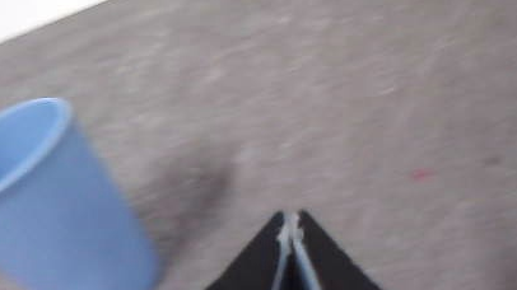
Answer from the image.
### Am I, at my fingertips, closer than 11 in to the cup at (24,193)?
yes

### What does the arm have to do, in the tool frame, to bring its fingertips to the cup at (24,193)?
left by 4.5 in; down by 2.0 in; forward by 4.2 in

